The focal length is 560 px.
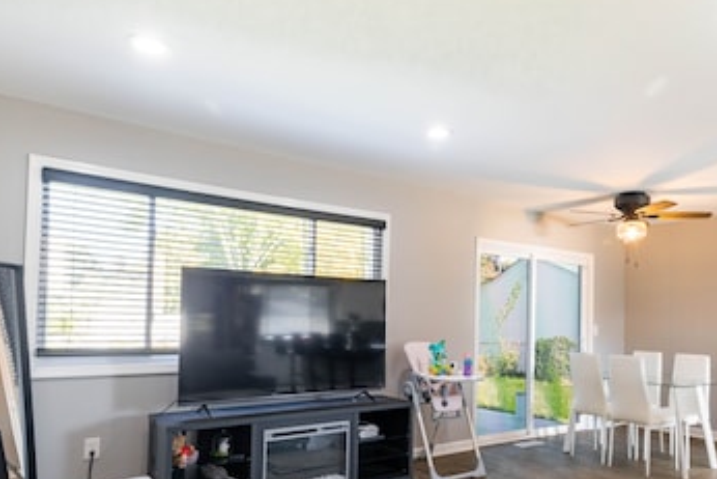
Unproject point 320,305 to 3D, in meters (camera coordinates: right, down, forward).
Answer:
(-0.25, 0.49, 3.97)

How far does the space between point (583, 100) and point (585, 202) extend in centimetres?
245

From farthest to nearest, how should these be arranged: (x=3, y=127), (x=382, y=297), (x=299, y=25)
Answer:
1. (x=382, y=297)
2. (x=3, y=127)
3. (x=299, y=25)

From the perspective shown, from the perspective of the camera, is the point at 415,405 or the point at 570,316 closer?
the point at 415,405

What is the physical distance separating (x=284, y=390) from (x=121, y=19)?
2292 mm

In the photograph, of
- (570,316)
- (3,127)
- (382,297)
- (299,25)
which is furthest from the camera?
(570,316)

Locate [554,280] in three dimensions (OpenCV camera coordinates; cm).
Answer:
(218, 47, 594)

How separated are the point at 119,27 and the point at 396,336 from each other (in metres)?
2.98

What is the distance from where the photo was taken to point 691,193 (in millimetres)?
4841

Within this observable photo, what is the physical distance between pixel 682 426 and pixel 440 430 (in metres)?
2.05

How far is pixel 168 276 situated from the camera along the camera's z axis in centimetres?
385

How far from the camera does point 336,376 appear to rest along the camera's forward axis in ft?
13.0

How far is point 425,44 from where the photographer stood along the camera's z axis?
8.58 ft

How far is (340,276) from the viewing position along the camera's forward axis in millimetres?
4448

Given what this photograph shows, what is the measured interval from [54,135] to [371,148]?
1.91 m

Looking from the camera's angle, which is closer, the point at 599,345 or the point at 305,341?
the point at 305,341

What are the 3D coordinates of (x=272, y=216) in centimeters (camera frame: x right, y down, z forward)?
(-61, -14, 429)

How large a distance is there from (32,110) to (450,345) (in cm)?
350

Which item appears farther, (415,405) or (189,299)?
(415,405)

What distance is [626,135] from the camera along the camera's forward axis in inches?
139

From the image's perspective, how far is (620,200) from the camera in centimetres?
474

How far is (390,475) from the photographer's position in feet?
12.6

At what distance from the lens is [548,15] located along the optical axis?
2.31 metres
